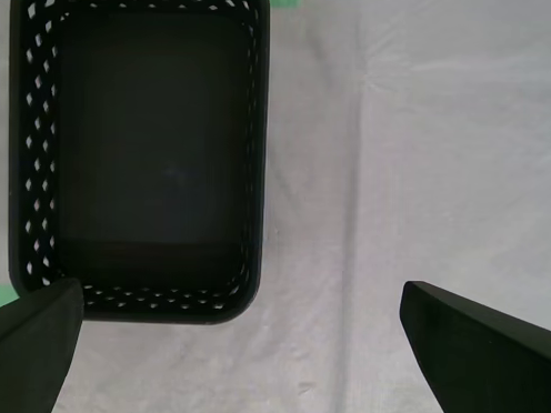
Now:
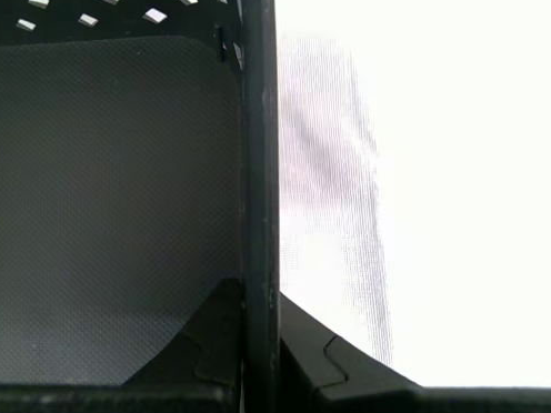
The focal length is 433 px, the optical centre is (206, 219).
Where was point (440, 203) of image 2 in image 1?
[406, 109]
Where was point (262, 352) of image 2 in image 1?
on the gripper
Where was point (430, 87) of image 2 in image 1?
[415, 24]
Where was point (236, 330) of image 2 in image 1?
on the gripper
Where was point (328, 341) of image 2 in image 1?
on the gripper
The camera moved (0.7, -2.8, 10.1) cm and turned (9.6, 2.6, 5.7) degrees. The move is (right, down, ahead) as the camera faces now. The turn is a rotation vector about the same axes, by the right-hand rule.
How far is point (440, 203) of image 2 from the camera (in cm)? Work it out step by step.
In image 1: (406, 109)
Lens distortion: small
With the camera's turn undone = (406, 109) rotated by (-9.6, -2.6, -5.7) degrees = (369, 168)
Shift in x = 369 - 440 = -71 px
Pixels from centre = 369 - 206 = 163 px
Depth = (focal length × move right - pixels from centre × move ahead) / shift = (433 × 0.7 - 163 × 10.1) / (-71) = (303.1 - 1646.3) / (-71) = -1343.2 / (-71) = 18.9 cm
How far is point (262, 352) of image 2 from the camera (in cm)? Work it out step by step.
In image 1: it moves with the camera, so can't triangulate
Depth by eye ≈ 7.1 cm
